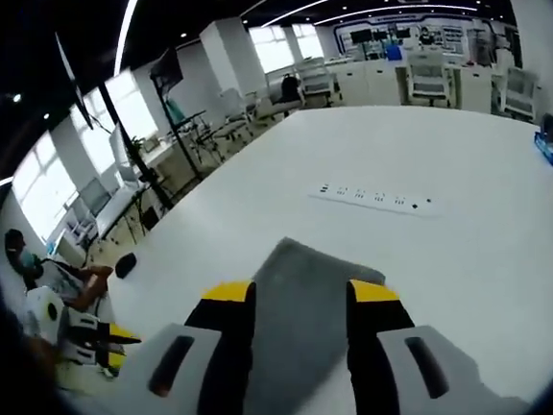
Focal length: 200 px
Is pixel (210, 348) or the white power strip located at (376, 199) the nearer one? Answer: Pixel (210, 348) sits closer.
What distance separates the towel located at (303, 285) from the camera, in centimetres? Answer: About 29.6 cm.
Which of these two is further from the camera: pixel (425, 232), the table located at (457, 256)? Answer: Pixel (425, 232).
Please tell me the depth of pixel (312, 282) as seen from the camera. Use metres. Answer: Roughly 0.293 m.
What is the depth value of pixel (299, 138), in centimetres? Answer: Roughly 72.8 cm.
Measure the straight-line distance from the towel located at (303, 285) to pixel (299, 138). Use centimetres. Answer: About 57.7 cm.
